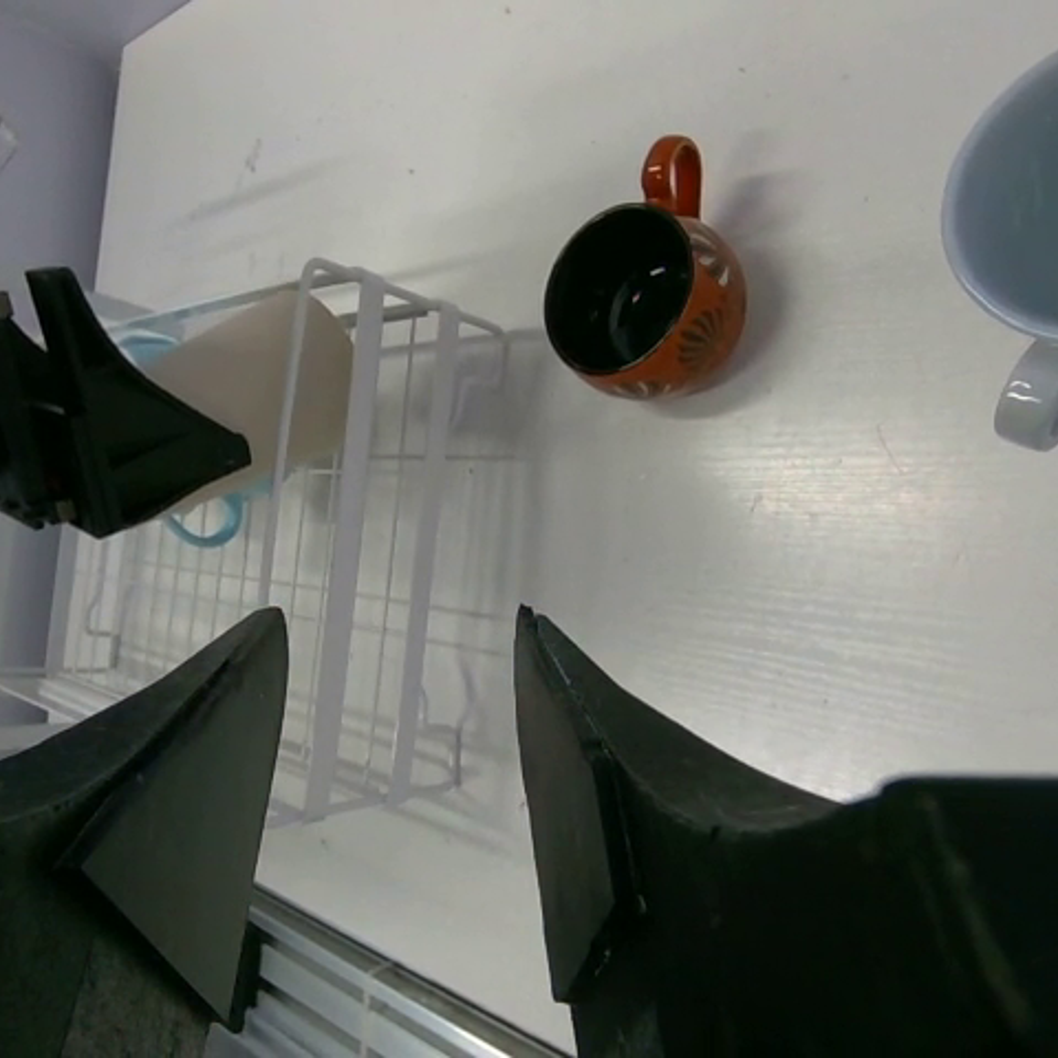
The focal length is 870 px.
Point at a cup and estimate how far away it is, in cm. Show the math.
Location: (646, 292)
Edges: (593, 221), (735, 346)
Size in pixels = sqrt((735 - 593)^2 + (346 - 221)^2) = 189 px
Actual size ≈ 8.2 cm
Distance from the camera = focal length * actual size / size in pixels = 870 * 8.2 / 189 = 37.7 cm
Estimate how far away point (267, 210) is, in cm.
64.9
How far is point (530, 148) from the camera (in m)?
0.479
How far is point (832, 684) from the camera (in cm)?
34.6
